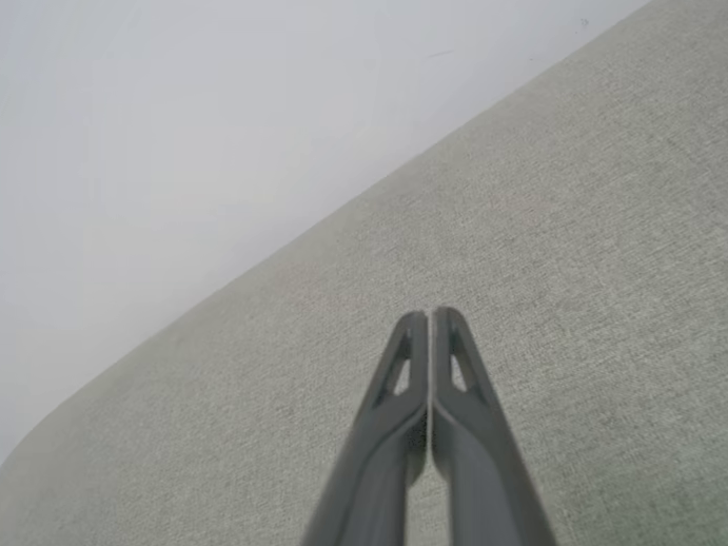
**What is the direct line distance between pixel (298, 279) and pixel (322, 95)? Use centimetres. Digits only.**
25.5

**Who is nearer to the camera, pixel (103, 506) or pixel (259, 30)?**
pixel (103, 506)

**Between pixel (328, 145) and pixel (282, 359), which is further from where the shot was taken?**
pixel (328, 145)

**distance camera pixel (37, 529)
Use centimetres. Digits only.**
42.8

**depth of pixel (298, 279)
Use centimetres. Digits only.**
39.7

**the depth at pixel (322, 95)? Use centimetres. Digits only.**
55.8

